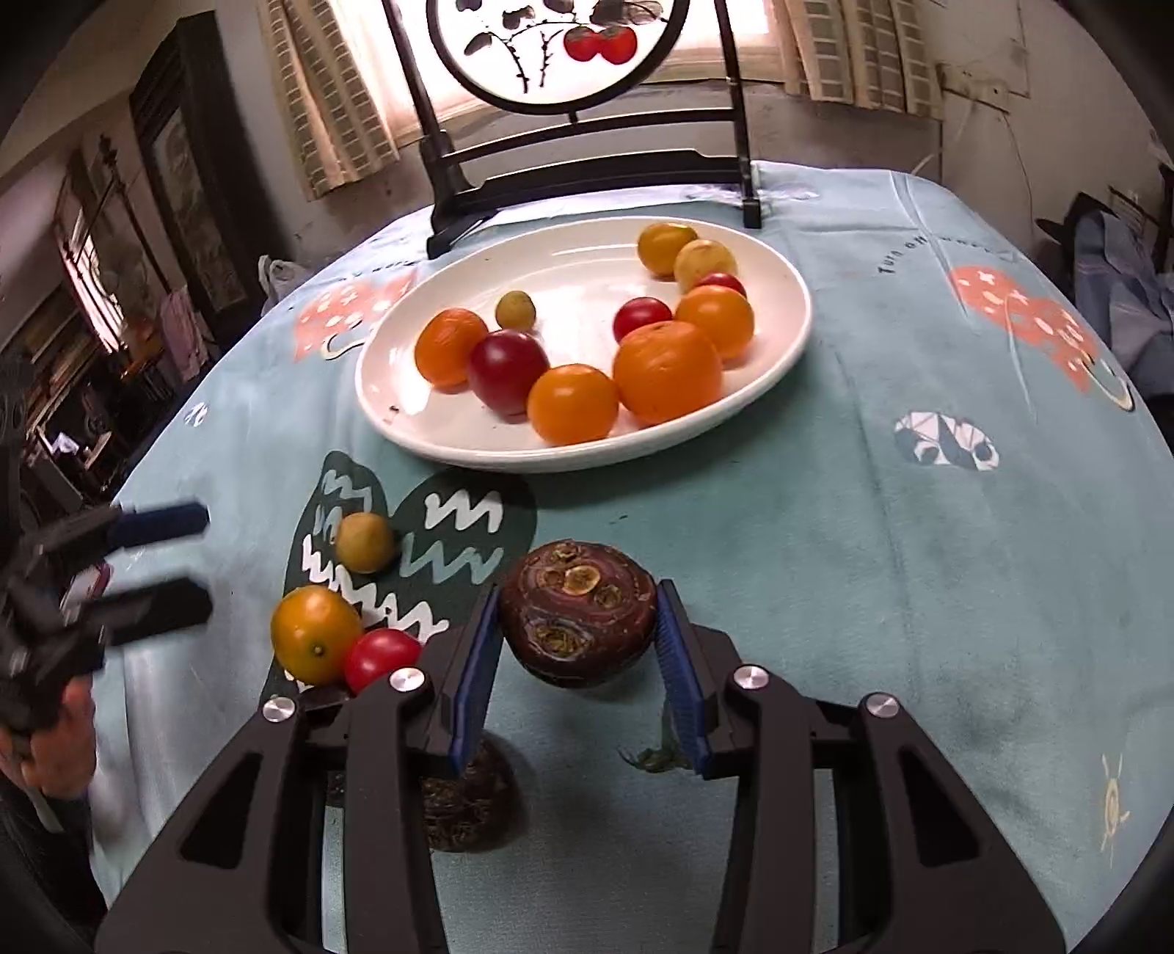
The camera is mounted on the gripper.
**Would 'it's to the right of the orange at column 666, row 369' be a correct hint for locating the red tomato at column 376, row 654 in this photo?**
No

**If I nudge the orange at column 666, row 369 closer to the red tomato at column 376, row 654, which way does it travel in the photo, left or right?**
Left

